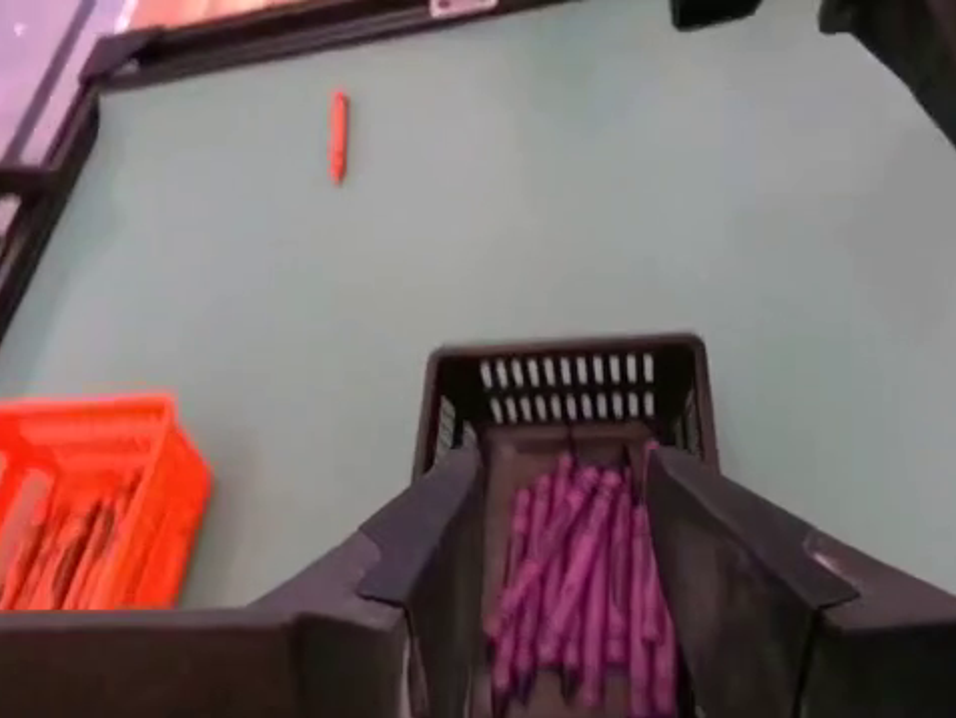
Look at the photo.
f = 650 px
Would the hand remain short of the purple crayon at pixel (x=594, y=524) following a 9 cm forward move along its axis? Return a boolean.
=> True
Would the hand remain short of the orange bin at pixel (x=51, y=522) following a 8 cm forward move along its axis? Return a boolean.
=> True
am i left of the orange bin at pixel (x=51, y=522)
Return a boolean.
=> False
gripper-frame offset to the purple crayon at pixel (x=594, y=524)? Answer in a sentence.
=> Move the gripper 2.5 cm to the right, 9.5 cm down and 12.9 cm forward.
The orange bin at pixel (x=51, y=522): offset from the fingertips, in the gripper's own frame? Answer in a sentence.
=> Shift 23.8 cm to the left, 12.8 cm down and 17.8 cm forward.
